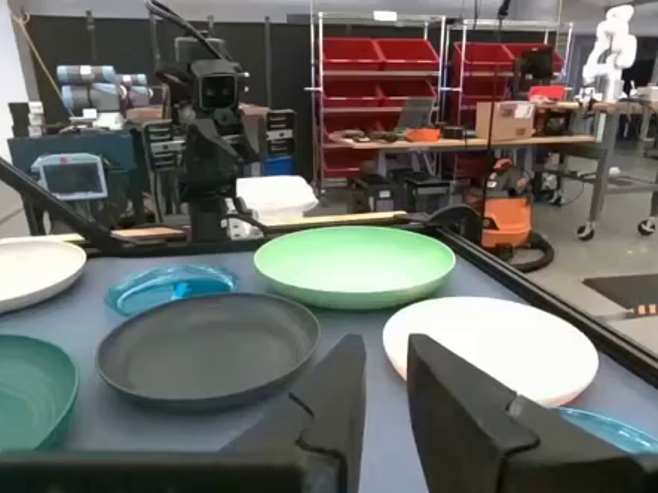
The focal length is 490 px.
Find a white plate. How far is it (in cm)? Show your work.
Position in the image: (510, 339)
Edge pixels: (386, 325), (597, 368)
Apparent size = √((597 - 386)² + (368 - 325)²) = 215 px
True size ≈ 18.4 cm
Depth = focal length · true size / apparent size = 490 · 18.4 / 215 = 41.9 cm
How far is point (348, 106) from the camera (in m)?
4.061
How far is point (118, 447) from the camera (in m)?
0.327
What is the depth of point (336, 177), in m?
4.020
